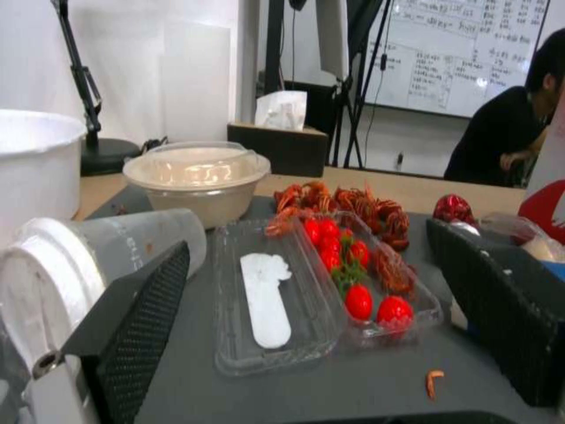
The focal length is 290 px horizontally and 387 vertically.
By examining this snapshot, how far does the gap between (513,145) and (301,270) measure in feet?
5.628

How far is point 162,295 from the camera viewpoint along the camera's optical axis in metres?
0.099

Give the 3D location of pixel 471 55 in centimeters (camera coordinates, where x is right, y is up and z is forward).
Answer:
(158.6, 100.4, 236.0)

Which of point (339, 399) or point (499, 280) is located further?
point (339, 399)

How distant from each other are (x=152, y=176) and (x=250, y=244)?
157 millimetres

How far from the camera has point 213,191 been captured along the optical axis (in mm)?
363

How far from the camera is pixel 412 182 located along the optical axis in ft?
2.432

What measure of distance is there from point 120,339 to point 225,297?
8.67 inches

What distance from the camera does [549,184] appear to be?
442 mm

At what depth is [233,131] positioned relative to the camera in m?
0.626

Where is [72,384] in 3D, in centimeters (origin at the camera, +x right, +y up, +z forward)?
(-4.7, -2.8, 6.3)

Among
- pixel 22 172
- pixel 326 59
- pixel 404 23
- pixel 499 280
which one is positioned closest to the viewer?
pixel 499 280

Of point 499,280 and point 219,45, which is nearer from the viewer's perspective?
point 499,280

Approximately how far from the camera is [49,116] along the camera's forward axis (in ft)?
1.431

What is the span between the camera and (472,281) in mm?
89

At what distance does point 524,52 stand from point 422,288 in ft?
9.857

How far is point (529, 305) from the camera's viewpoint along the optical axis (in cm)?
6.9

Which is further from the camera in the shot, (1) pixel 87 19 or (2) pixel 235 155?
(1) pixel 87 19

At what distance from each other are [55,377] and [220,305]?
0.220 metres

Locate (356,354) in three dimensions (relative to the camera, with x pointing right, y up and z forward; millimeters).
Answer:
(66, -92, 252)

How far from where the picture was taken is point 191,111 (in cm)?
68.6

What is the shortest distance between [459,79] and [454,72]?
0.067m

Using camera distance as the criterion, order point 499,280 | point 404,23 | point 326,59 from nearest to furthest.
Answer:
point 499,280 < point 326,59 < point 404,23
